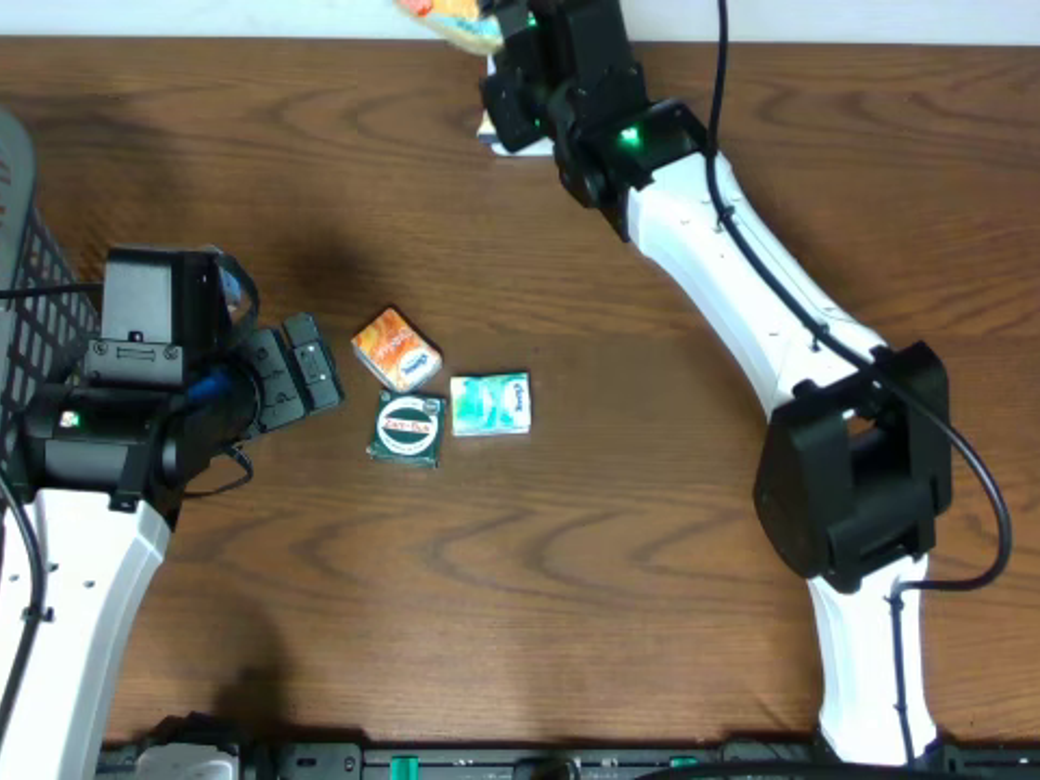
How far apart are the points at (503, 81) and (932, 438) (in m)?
0.41
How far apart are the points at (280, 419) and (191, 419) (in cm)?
14.4
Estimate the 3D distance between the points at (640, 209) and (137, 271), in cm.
29.2
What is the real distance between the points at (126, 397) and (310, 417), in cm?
18.0
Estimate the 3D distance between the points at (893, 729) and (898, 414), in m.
0.23
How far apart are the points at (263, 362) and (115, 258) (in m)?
0.14
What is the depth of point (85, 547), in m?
0.45
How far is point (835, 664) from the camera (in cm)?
64.0
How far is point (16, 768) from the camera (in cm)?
40.7
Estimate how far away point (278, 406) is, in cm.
65.0
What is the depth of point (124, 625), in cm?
47.2
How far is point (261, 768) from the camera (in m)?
0.70
